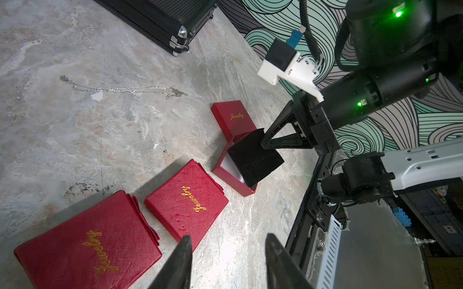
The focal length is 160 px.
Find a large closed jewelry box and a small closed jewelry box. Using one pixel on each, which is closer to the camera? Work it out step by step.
Large closed jewelry box: at (87, 242), depth: about 15.5 cm
Small closed jewelry box: at (186, 200), depth: about 22.0 cm
Depths: 15.5 < 22.0
Closer: large closed jewelry box
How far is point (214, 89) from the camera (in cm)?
40.6
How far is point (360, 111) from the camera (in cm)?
20.7
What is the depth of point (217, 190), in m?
0.250
